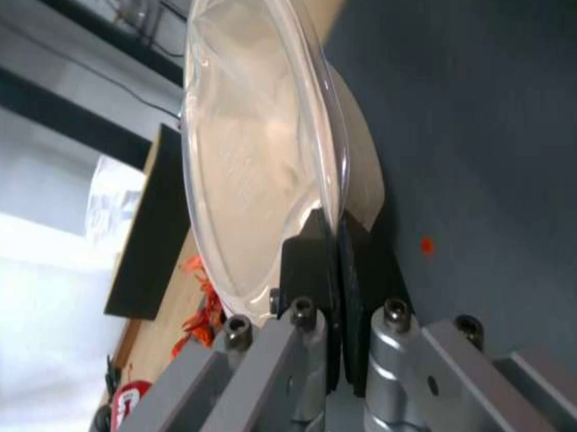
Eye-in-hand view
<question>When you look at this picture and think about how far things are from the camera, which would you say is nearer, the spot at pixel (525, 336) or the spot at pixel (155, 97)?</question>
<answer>The closer one is the spot at pixel (525, 336).</answer>
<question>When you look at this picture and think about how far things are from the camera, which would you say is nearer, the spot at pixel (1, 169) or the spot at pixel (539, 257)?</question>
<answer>The closer one is the spot at pixel (539, 257).</answer>
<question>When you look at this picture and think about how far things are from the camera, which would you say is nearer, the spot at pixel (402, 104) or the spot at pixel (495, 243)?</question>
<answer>The closer one is the spot at pixel (495, 243).</answer>
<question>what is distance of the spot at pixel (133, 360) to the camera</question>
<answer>24.8 in.</answer>
